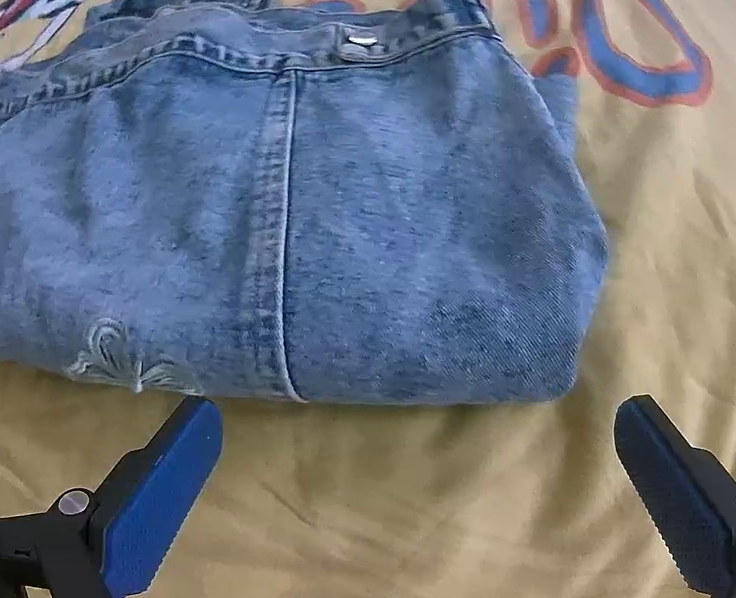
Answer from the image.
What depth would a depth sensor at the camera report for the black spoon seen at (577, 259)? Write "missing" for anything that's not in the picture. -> missing
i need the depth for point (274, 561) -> 15.3cm
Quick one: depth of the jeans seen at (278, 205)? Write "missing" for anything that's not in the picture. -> 18.6cm
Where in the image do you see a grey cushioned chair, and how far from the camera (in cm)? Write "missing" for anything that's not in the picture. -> missing
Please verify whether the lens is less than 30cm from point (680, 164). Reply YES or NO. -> YES
